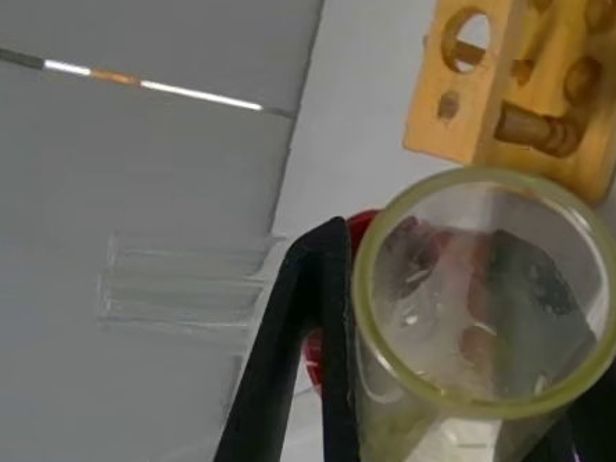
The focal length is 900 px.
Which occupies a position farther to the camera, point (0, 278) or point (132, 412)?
point (132, 412)

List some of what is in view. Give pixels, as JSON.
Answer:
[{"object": "yellow pigment test tube", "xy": [464, 348]}]

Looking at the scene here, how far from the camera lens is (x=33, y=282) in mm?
466

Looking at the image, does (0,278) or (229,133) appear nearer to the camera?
(0,278)

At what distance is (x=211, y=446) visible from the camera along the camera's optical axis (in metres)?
0.567

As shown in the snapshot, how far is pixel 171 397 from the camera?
21.18 inches

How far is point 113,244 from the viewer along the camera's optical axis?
48.8 cm

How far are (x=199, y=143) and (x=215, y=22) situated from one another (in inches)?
2.57

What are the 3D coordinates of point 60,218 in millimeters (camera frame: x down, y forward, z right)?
(-6, 466, -126)

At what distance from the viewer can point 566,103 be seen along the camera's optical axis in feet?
1.198

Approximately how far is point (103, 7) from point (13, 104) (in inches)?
2.55

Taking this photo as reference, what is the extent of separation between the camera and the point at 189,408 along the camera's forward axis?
548 mm

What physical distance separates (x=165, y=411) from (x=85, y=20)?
23.1cm

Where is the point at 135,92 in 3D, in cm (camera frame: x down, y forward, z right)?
(-7.1, 47.0, -8.8)

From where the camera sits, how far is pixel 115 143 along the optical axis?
18.59 inches

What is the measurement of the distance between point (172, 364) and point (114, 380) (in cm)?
3.7

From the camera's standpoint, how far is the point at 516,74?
381 millimetres
